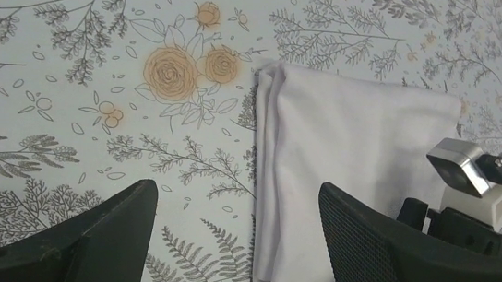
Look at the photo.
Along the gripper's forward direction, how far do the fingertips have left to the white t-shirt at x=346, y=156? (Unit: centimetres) 12.8 centimeters
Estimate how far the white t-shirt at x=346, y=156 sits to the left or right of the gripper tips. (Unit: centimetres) right by 10.2 centimeters
